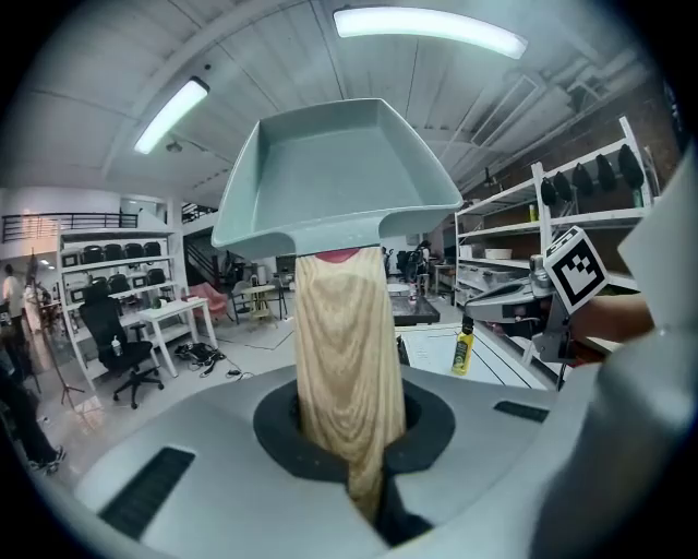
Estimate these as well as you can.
What's farther from the viewpoint: the surface at column 446, row 295 or the surface at column 194, row 290?

The surface at column 446, row 295.

What's farther from the viewpoint: the surface at column 472, row 183 or the surface at column 469, row 257?

The surface at column 472, row 183.

How far are the surface at column 469, row 257 and the surface at column 472, row 183 from each other? Give it in feet.

6.8 ft.

